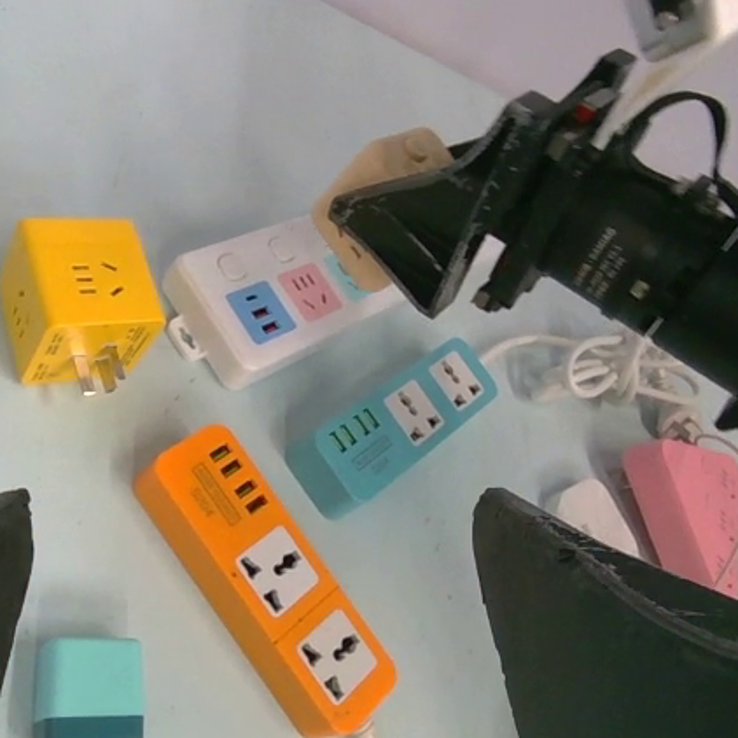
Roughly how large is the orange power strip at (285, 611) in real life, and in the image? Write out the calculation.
Real span ≈ 15.8 cm
Endpoints: (172, 448), (364, 724)
Span in pixels = √((364 - 172)² + (724 - 448)²) = 336 px
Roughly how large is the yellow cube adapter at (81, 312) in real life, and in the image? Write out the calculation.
Real span ≈ 8.0 cm
Endpoints: (81, 219), (81, 389)
Span in pixels = 389 - 219 = 170 px
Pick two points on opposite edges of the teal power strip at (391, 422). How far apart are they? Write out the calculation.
Real span ≈ 4.6 cm
Endpoints: (373, 394), (417, 462)
Span in pixels = √((417 - 373)² + (462 - 394)²) = 81 px
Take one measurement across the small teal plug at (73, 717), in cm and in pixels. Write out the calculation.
Real span ≈ 4.3 cm
Endpoints: (34, 717), (142, 717)
Span in pixels = 142 - 34 = 108 px
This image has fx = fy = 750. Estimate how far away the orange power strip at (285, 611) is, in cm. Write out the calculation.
Depth = focal length · real span / span in pixels = 750 · 15.8 / 336 = 35.3 cm
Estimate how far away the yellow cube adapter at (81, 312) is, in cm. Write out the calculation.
Depth = focal length · real span / span in pixels = 750 · 8.0 / 170 = 35.3 cm
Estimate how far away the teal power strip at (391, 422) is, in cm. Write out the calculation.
Depth = focal length · real span / span in pixels = 750 · 4.6 / 81 = 42.6 cm
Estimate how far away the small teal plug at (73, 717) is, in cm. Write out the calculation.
Depth = focal length · real span / span in pixels = 750 · 4.3 / 108 = 29.9 cm
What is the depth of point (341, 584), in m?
0.413
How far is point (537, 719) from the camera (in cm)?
11.6
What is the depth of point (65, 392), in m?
0.383
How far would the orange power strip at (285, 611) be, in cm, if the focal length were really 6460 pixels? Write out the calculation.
Depth = focal length · real span / span in pixels = 6460 · 15.8 / 336 = 303.8 cm
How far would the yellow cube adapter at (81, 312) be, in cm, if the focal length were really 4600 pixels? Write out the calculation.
Depth = focal length · real span / span in pixels = 4600 · 8.0 / 170 = 216.5 cm
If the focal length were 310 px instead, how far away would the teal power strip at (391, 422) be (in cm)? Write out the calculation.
Depth = focal length · real span / span in pixels = 310 · 4.6 / 81 = 17.6 cm
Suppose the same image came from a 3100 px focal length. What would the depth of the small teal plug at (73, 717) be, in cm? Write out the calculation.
Depth = focal length · real span / span in pixels = 3100 · 4.3 / 108 = 123.4 cm
